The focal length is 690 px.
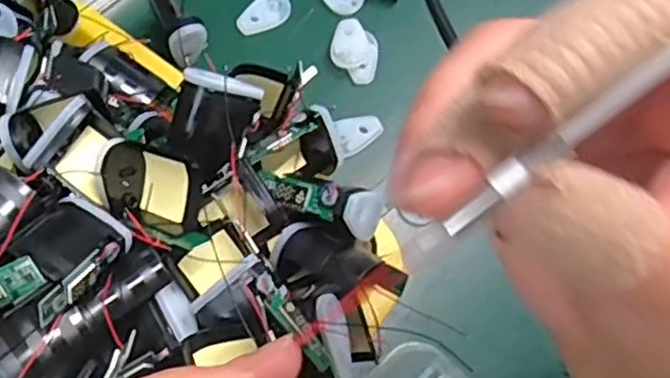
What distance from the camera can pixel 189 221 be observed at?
269 millimetres

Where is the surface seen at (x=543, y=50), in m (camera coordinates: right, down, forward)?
(0.030, -0.020, 0.112)

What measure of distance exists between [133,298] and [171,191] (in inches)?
1.95

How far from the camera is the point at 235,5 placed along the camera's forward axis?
441 millimetres

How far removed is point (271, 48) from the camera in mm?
437

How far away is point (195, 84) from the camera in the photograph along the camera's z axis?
0.29 meters

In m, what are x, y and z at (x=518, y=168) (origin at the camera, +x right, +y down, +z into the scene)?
(0.029, -0.003, 0.119)

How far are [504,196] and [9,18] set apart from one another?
26.7 cm

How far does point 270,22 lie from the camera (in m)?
0.43

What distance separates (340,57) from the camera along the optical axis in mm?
423

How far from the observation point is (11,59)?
27.6 centimetres

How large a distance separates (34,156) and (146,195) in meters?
0.05

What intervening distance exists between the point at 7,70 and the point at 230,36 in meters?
0.18

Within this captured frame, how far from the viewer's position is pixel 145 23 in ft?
1.34

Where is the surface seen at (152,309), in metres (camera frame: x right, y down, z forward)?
(-0.071, 0.047, 0.258)

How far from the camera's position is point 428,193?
0.12 metres
